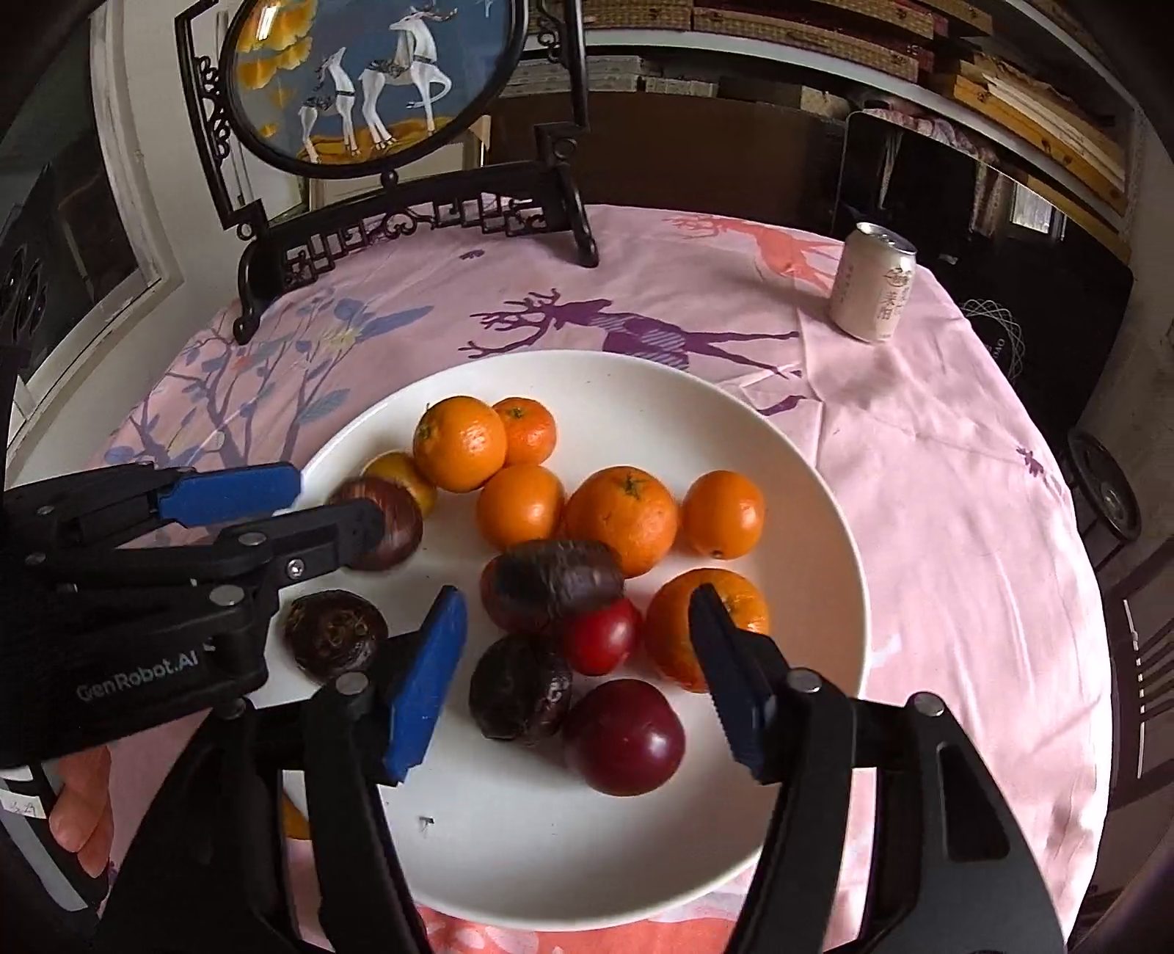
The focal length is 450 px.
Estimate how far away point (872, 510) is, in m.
0.203
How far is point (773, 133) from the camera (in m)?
0.705
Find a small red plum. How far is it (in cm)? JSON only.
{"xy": [602, 635], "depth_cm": 14.3}
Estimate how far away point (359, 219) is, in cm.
37.1
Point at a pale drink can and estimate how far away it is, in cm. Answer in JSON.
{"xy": [877, 283], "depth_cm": 26.6}
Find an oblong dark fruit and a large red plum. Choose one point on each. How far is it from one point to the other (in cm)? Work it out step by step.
Oblong dark fruit: at (551, 595), depth ≈ 12.9 cm
Large red plum: at (624, 734), depth ≈ 11.6 cm
Difference in the image plane ≈ 4.6 cm
Depth difference = 12.9 - 11.6 = 1.3 cm
Distance = sqrt(difference in the image plane^2 + depth difference^2) = sqrt(4.6^2 + 1.3^2) = 4.8 cm
